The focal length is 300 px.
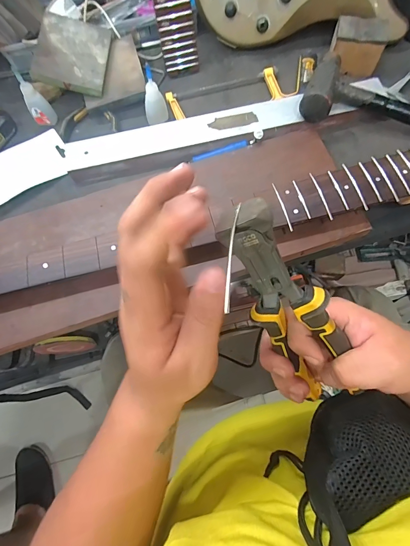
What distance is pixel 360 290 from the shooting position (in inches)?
25.06

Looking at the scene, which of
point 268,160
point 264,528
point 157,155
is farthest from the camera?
point 157,155

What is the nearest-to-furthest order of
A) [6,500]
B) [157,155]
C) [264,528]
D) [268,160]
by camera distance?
1. [264,528]
2. [268,160]
3. [157,155]
4. [6,500]

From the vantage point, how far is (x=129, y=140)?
43.7 cm

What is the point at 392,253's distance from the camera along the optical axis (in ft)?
2.464

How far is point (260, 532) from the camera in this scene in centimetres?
21.3

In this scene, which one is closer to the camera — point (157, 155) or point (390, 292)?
point (157, 155)

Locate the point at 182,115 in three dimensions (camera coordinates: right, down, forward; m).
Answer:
(-0.035, -0.249, 0.469)

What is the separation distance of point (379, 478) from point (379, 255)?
654 millimetres

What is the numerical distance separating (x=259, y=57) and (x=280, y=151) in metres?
0.231

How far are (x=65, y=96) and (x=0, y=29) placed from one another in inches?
5.27

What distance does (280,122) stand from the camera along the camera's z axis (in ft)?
1.400

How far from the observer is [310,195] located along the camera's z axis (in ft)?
1.185

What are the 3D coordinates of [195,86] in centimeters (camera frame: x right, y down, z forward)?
(-1.5, -30.9, 49.1)

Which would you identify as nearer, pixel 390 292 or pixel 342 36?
pixel 342 36

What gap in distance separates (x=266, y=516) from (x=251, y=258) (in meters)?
0.208

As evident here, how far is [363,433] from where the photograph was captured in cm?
24.1

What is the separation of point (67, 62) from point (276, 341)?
48.9cm

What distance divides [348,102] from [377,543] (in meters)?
0.481

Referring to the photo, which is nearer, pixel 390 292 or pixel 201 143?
pixel 201 143

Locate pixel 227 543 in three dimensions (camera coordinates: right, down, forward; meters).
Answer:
(0.016, 0.189, 0.208)

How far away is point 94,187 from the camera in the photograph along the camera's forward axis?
1.429ft

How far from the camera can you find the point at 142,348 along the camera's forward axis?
184 mm
